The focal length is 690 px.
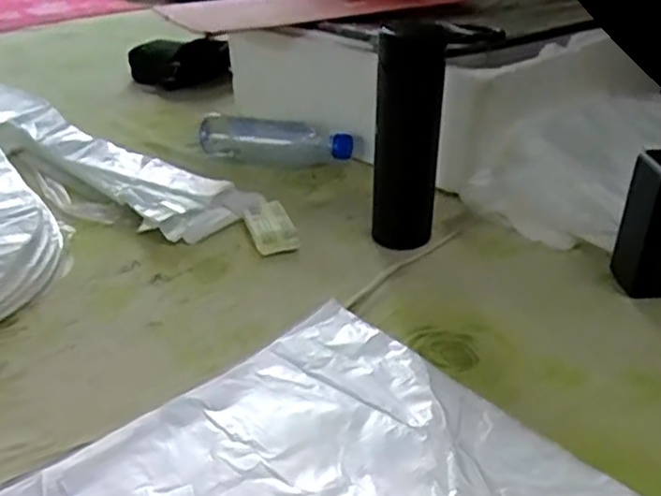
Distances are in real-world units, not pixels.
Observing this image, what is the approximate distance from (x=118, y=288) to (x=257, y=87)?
45.4 cm

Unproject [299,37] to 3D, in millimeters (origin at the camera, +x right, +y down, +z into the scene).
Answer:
(-43, -287, 935)

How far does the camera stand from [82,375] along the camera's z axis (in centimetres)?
56.3

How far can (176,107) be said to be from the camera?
1179mm

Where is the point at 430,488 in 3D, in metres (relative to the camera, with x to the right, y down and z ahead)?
(0.063, 0.152, 0.433)

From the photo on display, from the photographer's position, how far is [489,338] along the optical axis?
0.588 metres

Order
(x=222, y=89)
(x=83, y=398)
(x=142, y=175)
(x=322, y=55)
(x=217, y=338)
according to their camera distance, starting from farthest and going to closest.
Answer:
(x=222, y=89), (x=322, y=55), (x=142, y=175), (x=217, y=338), (x=83, y=398)

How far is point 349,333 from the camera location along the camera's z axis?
56.7cm

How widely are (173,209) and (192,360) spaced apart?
22.5 cm

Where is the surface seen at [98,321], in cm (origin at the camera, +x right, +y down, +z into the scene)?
(-20.9, 6.6, 61.9)

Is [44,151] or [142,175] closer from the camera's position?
[142,175]

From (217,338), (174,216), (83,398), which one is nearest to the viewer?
(83,398)

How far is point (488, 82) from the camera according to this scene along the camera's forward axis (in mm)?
721

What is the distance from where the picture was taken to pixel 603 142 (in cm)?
76.6

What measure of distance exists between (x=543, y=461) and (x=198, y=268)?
0.383 metres

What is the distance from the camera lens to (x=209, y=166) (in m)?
0.958

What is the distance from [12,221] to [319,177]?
0.372 metres

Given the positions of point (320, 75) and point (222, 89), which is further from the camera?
point (222, 89)

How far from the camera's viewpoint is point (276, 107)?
1.034m

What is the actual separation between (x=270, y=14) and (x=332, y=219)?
0.454 metres

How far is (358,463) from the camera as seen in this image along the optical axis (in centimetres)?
45.3

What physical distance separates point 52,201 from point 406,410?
0.535 meters

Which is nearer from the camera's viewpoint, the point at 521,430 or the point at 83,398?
the point at 521,430
